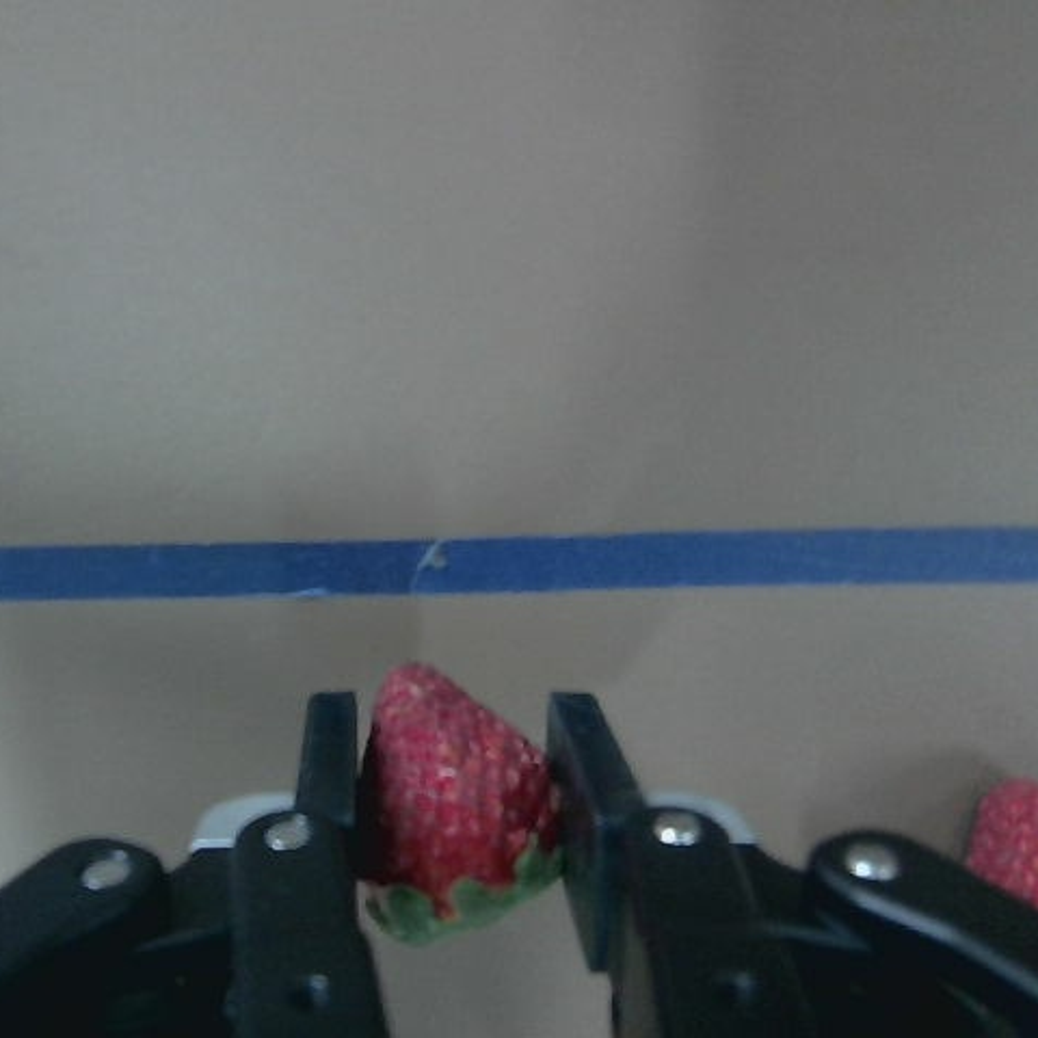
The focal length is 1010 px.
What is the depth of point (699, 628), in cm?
17.0
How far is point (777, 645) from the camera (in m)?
0.170
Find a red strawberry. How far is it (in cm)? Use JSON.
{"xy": [450, 805], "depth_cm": 13.9}
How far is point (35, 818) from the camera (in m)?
0.184
